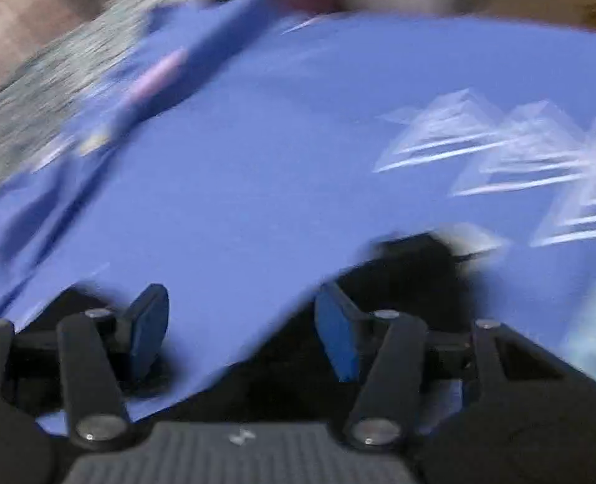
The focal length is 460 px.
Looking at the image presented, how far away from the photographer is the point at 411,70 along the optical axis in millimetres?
368

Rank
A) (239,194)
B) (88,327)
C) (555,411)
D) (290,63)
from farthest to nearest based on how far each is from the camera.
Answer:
(290,63) > (239,194) > (88,327) > (555,411)

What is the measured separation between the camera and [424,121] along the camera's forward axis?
32.5cm

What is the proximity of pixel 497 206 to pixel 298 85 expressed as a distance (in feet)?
0.841

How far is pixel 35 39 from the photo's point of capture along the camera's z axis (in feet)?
3.802

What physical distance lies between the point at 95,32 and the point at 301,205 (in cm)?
66.4

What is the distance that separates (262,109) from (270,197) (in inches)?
5.15

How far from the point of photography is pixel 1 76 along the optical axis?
1128 millimetres

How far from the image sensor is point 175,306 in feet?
1.104

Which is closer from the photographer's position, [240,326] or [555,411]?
[555,411]

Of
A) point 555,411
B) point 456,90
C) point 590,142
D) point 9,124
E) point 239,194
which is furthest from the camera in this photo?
point 9,124

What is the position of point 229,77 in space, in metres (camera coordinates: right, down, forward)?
(-0.081, -0.198, 0.534)

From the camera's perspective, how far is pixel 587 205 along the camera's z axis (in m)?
0.225

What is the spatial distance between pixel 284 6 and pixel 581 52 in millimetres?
424

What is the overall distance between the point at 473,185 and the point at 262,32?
1.366ft

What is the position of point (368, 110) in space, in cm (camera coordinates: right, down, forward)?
(5.8, -10.4, 36.2)

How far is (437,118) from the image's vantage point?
32.0 centimetres

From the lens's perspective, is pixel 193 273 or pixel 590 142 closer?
pixel 590 142

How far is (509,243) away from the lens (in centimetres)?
23.8

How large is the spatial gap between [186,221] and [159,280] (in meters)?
0.061

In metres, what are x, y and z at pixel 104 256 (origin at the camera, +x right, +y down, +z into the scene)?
(-0.192, 0.017, 0.439)

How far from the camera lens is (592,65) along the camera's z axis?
273 millimetres

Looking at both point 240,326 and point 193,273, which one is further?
point 193,273
